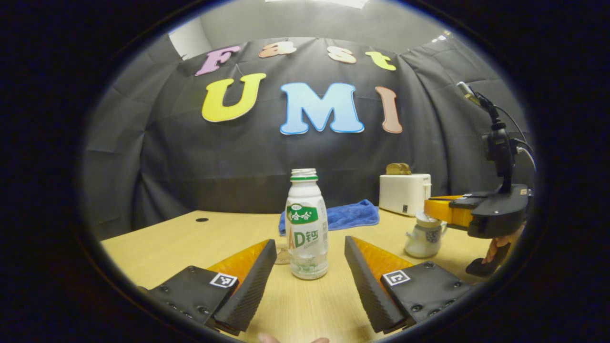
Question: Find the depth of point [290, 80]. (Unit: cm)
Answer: 63

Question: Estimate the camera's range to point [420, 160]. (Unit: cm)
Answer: 68

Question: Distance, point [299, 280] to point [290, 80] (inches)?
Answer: 34

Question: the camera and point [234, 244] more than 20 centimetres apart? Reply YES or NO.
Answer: YES

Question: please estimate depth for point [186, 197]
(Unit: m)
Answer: 0.60

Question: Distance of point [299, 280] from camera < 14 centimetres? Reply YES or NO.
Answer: NO

